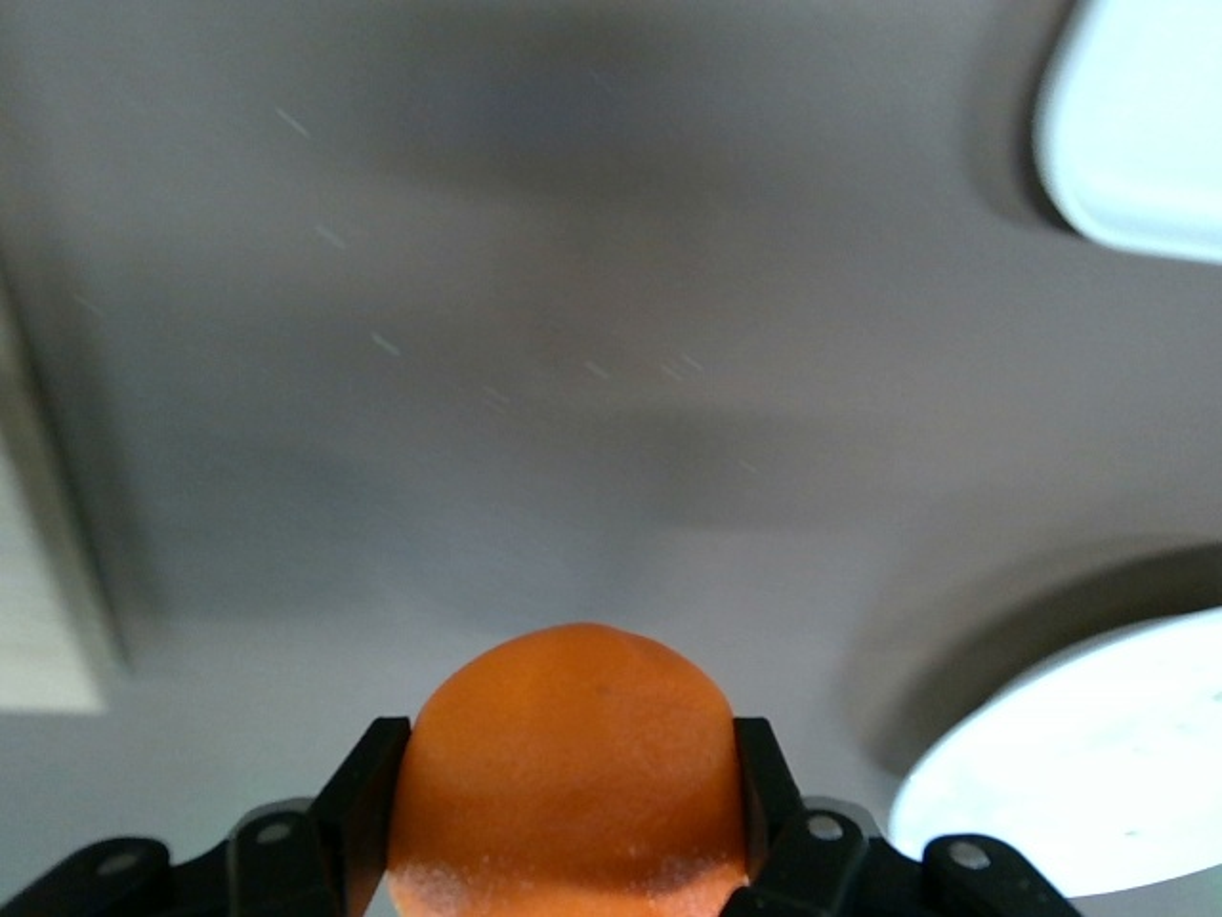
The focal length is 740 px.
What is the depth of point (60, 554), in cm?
21.2
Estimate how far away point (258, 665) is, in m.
0.264
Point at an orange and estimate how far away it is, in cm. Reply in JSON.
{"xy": [569, 772], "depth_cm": 12.3}
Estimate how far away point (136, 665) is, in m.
0.258
